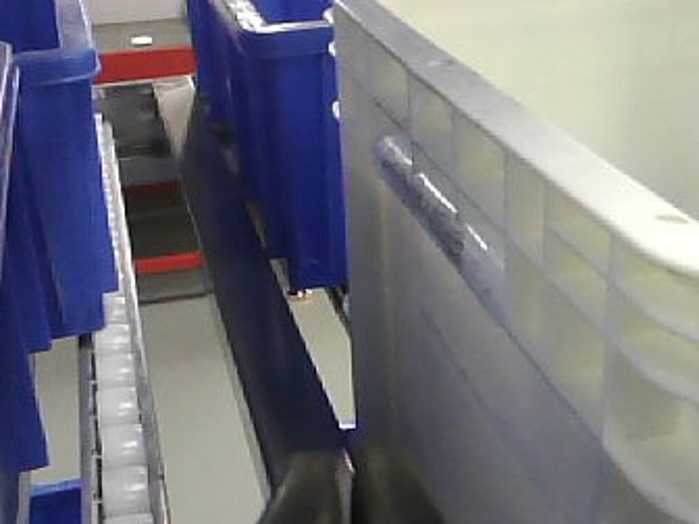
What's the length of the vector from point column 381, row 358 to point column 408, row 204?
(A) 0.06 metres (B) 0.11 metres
B
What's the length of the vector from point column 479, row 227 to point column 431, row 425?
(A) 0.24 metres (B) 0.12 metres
B
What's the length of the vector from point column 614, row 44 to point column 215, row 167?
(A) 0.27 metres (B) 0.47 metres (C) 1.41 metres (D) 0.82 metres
B
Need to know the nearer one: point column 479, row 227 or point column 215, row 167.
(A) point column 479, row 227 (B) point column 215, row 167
A
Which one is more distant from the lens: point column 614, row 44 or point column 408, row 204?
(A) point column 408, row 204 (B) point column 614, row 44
B
